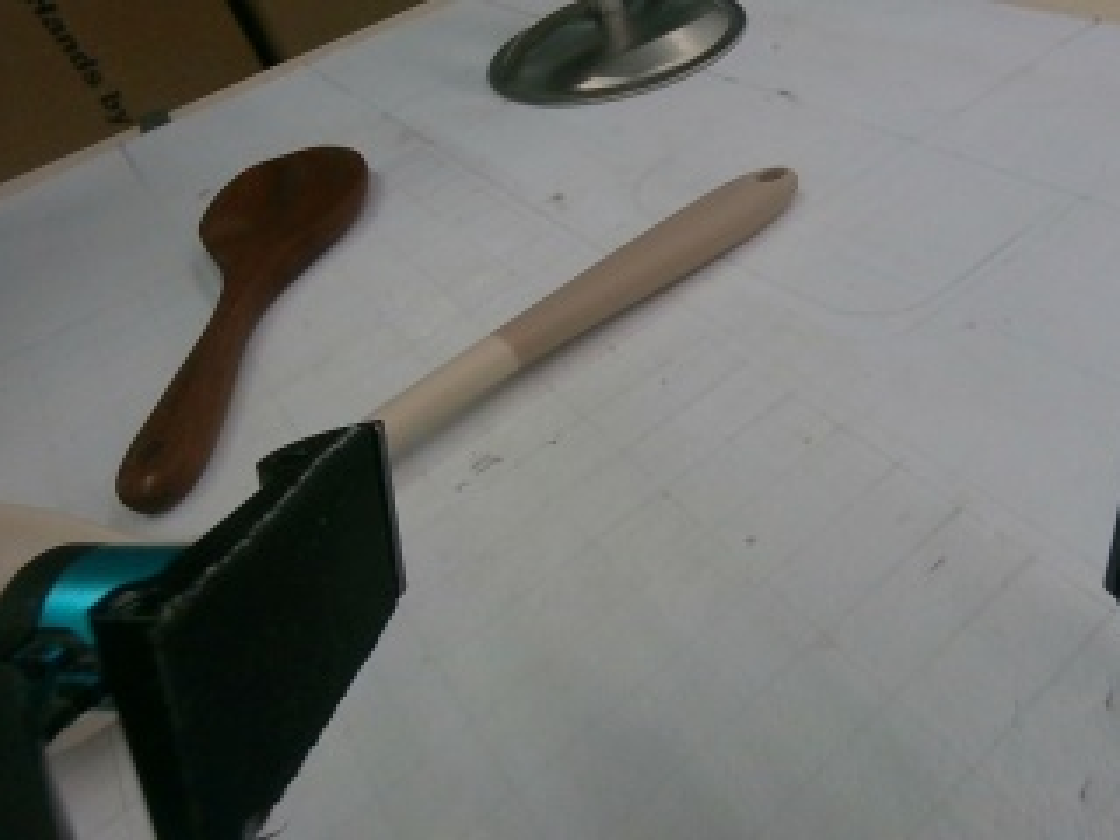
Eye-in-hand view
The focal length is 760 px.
**The brown wooden spoon at (281, 211) is the goal: which vertical direction on screen gets the handle at (173, 442) there?**
Up

**Would a finger opening of 5.2 centimetres be wide enough for the handle at (173, 442)?**
Yep

**Holding the camera still, in which sideways direction must the brown wooden spoon at (281, 211) be moved to be centred in the image?**
Right

**Which way, right or left, should the handle at (173, 442) be shifted to be centred horizontally in the image?**
Right

